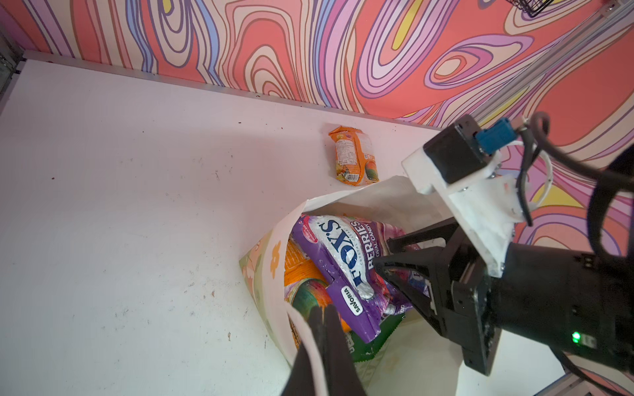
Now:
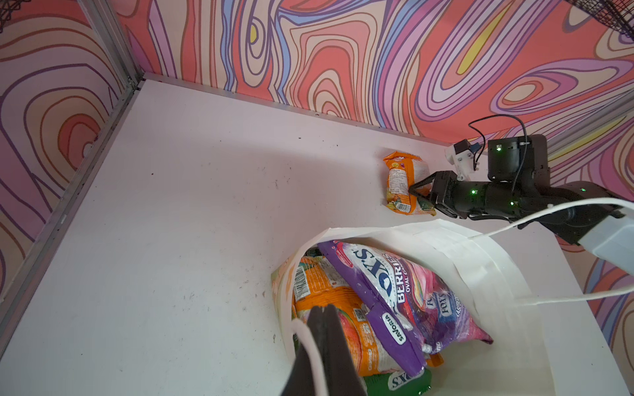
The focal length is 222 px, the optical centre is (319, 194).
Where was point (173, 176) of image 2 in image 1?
[83, 178]
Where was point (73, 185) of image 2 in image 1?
out of view
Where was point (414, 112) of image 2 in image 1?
[356, 89]
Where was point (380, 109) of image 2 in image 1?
[324, 88]
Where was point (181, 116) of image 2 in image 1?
[85, 105]
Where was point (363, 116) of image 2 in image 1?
[307, 96]
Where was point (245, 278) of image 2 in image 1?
[189, 280]
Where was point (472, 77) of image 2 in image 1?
[406, 53]
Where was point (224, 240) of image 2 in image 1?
[160, 243]
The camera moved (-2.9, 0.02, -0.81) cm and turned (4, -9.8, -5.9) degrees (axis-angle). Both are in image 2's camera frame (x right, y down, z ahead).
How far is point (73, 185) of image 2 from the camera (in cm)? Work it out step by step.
Match in image 1: out of view, so can't triangulate
Depth ~ 39.8 cm
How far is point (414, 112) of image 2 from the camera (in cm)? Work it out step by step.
Match in image 1: (356, 89)
Lens distortion: small, but non-square pixels can throw off triangulation
Depth ~ 62.7 cm
